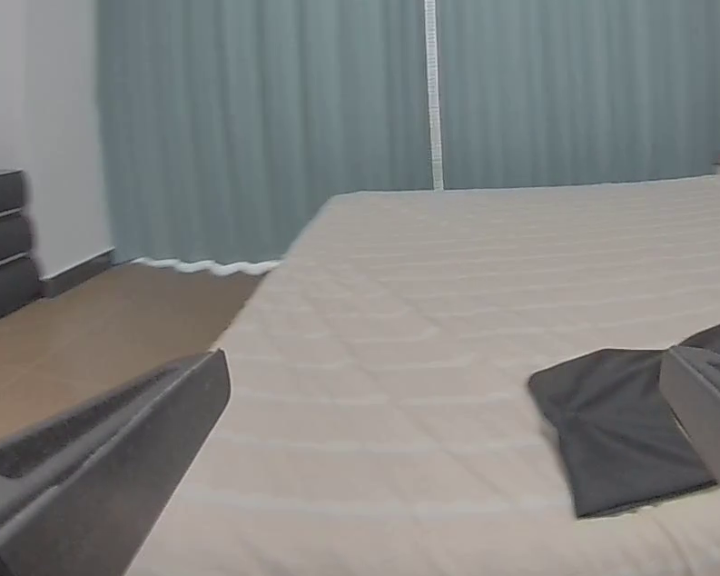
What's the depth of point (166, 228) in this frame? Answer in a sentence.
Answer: Seen from the camera, point (166, 228) lies at a depth of 7.5 ft.
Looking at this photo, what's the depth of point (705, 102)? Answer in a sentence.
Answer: The distance from the camera to point (705, 102) is 5.5 ft.
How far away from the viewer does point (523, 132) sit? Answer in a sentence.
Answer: Looking through the camera, point (523, 132) is about 6.1 ft away.
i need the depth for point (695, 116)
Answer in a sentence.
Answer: Point (695, 116) sits 5.6 ft from the camera.
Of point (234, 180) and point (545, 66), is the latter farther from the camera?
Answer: No
